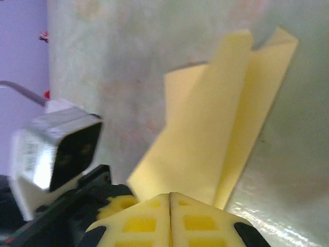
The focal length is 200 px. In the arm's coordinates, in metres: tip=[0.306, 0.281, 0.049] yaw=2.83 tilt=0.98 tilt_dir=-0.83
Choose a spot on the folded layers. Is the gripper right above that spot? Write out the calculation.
Folded layers: at (216, 129)
Going straight down, the gripper lands at: (219, 185)
Offset right in the picture ≈ 0.000 m
Offset up in the picture ≈ 0.033 m
Picture right, in the arm's axes = (cos(yaw), sin(yaw)) = (cos(2.83), sin(2.83)) = (-0.952, 0.307)
Picture up, in the arm's axes = (-sin(yaw), cos(yaw)) = (-0.307, -0.952)
Move = offset right × picture right + offset up × picture up = 0.000 × (-0.952, 0.307) + 0.033 × (-0.307, -0.952) = (-0.010, -0.031) m
Goal = tip + move = (0.306, 0.281) + (-0.010, -0.031) = (0.296, 0.250) m
Distance to move = √((-0.010)² + (-0.031)²) = 0.033 m
Lined up (within 0.02 m)? 0.033 ≥ 0.02, so no
